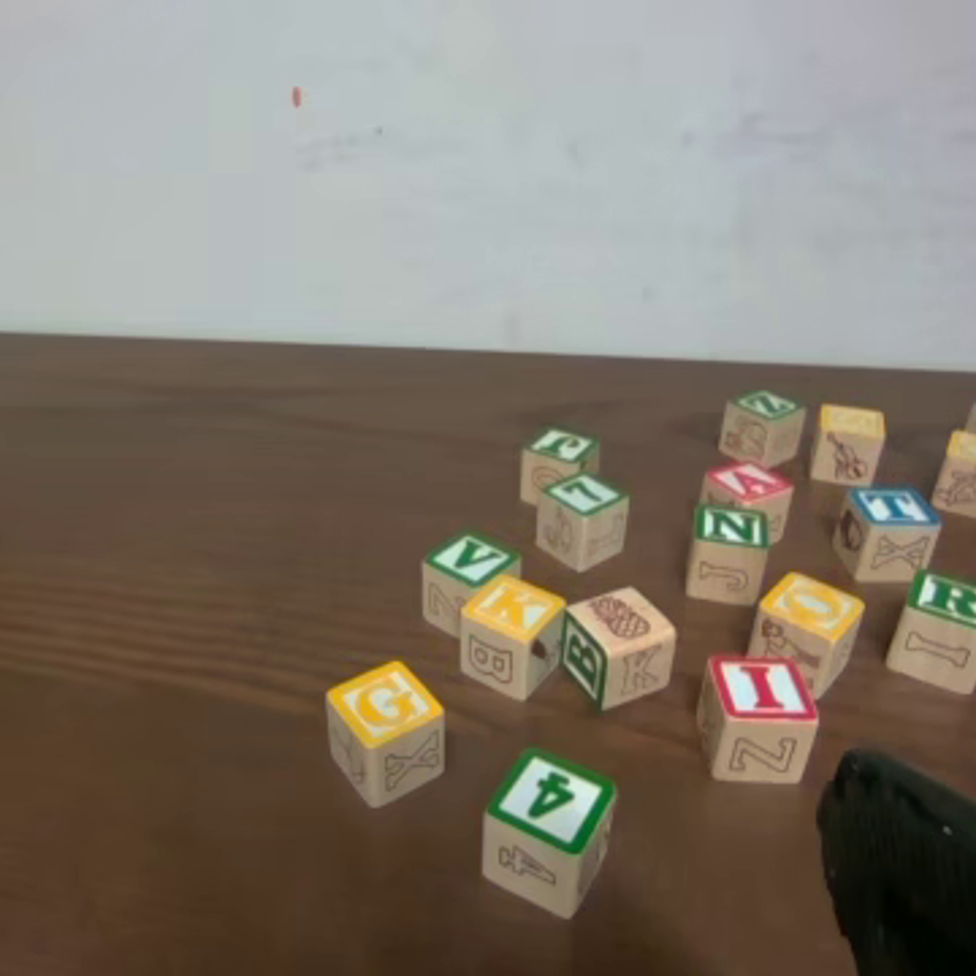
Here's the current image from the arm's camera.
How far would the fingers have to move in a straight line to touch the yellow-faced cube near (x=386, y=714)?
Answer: About 19.7 cm
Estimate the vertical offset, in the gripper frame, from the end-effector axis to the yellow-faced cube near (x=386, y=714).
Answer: Down 12.1 cm
